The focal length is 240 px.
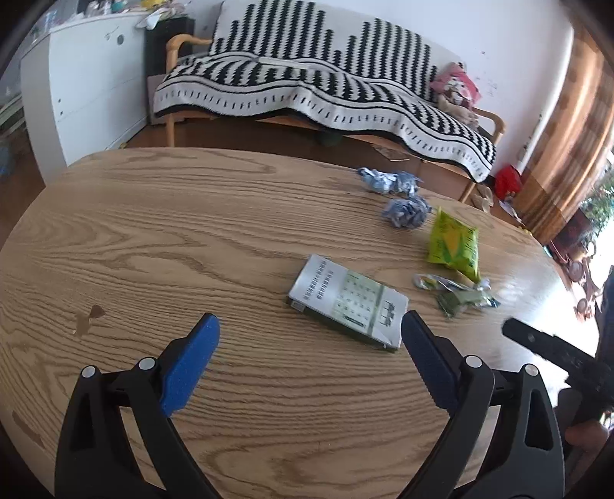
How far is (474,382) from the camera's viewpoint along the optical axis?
0.05 m

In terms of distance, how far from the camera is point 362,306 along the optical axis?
18.8 cm

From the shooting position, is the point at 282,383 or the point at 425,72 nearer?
the point at 282,383

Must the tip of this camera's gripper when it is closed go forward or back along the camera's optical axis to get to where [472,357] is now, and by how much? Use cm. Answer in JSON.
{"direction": "back", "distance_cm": 6.5}

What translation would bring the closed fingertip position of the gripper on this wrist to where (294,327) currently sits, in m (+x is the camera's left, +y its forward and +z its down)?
(0.011, 0.049, 0.028)

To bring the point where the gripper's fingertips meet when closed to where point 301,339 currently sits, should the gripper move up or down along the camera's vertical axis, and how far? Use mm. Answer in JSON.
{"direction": "down", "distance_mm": 36}

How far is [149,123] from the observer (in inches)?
47.26

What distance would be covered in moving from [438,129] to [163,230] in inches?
41.45

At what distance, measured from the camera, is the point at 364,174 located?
10.99 inches

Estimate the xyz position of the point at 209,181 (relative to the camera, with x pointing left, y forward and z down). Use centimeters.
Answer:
(12.4, 27.0, -8.4)

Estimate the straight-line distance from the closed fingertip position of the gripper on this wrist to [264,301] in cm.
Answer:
6.8

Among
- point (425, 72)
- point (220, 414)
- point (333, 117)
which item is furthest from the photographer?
point (425, 72)

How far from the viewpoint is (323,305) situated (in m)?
0.18

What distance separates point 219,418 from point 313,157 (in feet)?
4.10

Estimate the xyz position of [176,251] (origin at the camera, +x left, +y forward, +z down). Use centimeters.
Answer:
(12.4, 19.9, 0.2)

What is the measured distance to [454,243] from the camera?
232mm

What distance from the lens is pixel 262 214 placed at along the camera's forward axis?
9.85 inches

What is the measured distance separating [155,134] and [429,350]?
5.580 feet

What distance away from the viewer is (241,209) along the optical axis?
0.25 m

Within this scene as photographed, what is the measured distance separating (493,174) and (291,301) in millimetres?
2469

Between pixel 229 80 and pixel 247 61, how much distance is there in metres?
0.19

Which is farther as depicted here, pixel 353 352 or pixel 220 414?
pixel 353 352

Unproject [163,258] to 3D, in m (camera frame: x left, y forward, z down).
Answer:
(0.135, 0.190, 0.010)

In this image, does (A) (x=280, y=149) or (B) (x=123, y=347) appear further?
(A) (x=280, y=149)

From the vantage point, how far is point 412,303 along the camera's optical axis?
0.22 metres

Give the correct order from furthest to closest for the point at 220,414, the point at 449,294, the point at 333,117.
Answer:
the point at 333,117
the point at 449,294
the point at 220,414

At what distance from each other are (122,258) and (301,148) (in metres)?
1.23
